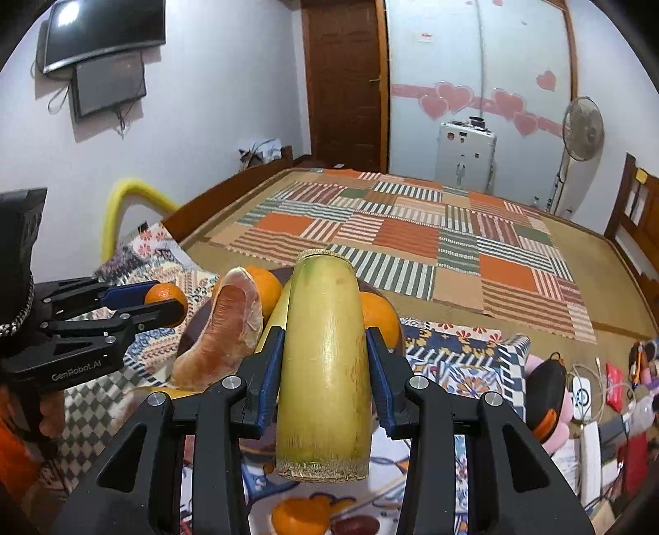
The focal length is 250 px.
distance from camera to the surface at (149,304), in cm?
About 14.3 centimetres from the camera.
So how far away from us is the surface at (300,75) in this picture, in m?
About 2.093 metres.
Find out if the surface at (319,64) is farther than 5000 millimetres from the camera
No.
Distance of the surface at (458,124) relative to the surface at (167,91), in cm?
About 174.7 centimetres apart.
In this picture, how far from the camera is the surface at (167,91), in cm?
I'd say 96.2 centimetres.
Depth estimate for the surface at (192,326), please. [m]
0.216 metres, roughly.
